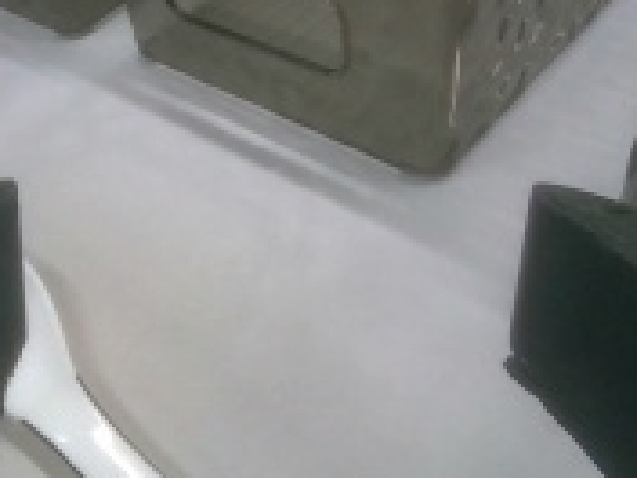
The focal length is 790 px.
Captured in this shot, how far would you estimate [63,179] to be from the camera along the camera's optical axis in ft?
0.918

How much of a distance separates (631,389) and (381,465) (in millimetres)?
126

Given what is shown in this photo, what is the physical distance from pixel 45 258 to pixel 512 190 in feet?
0.508

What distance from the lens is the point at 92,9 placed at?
343mm

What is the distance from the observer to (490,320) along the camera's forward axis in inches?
9.13

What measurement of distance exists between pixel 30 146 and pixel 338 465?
17.3 cm

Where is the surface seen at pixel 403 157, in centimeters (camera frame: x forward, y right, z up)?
(26.7, 2.7, 2.7)

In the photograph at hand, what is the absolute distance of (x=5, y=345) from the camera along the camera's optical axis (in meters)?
0.088

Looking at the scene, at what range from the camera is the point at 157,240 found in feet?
0.845

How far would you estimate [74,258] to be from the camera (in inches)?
9.96

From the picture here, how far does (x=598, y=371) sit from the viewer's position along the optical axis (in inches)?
3.58

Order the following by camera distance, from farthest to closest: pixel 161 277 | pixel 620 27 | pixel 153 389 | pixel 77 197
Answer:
pixel 620 27 → pixel 77 197 → pixel 161 277 → pixel 153 389

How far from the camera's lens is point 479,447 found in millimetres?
206

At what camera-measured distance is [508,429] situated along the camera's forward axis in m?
0.210

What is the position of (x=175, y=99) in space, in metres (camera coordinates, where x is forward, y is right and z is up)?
(0.309, -0.058, 0.056)

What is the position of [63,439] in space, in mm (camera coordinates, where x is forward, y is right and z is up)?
(196, -65, -51)

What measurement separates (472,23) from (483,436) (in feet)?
0.373

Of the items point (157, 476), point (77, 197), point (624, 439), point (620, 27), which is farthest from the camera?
point (620, 27)

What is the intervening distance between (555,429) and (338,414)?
2.09 inches

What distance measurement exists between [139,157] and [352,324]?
108 millimetres

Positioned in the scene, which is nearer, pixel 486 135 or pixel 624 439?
pixel 624 439

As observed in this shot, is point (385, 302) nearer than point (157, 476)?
No

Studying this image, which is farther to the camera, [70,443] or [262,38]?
[262,38]
